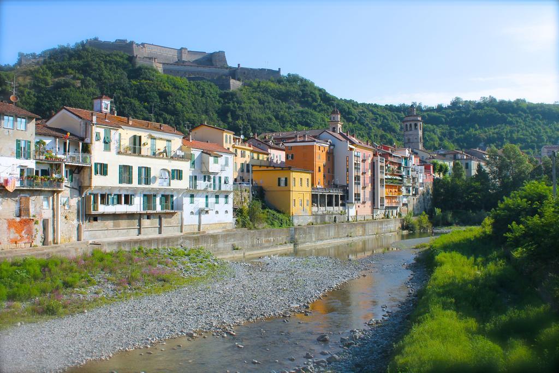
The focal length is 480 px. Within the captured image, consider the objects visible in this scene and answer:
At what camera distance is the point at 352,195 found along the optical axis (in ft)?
213

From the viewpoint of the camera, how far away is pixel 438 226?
7781 centimetres

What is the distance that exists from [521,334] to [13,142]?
88.6ft

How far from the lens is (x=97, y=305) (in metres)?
22.0

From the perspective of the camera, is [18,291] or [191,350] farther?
[18,291]

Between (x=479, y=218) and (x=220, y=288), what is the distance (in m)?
63.5

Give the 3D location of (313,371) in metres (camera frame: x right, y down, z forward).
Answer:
(1.13, 6.14, 15.82)

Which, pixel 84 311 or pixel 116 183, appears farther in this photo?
pixel 116 183

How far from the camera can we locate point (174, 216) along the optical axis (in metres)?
38.8

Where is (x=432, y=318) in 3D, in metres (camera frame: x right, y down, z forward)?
(5.56, 4.81, 17.36)

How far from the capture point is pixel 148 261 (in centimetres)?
2869

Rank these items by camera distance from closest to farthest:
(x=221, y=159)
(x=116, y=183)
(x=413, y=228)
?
(x=116, y=183), (x=221, y=159), (x=413, y=228)

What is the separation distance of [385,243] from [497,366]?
44503mm

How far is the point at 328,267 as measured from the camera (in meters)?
36.8

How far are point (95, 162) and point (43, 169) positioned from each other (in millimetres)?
3587

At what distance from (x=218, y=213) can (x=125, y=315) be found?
884 inches

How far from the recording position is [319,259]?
133 feet

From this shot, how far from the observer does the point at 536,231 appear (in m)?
21.1

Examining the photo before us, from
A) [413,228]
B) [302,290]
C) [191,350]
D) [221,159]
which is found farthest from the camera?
[413,228]

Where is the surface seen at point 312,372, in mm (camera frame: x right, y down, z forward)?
(1091, 6130, 15742)

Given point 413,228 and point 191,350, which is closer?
point 191,350

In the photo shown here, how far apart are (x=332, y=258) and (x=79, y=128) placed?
23.4m

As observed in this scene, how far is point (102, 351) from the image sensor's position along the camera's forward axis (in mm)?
17109
